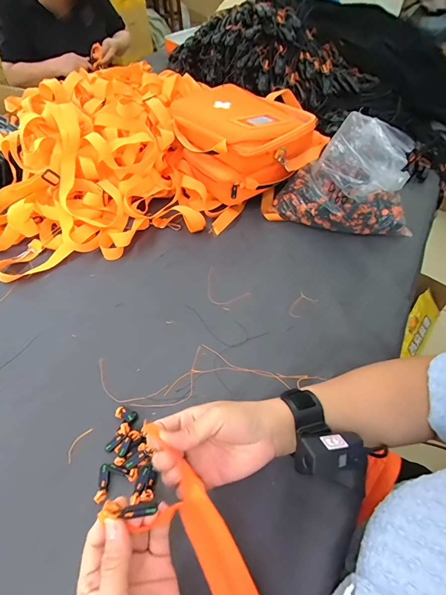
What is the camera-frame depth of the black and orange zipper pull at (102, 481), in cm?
37.2
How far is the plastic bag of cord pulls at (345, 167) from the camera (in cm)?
58.4
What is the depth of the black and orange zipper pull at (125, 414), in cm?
42.1
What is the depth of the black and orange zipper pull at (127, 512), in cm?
24.7
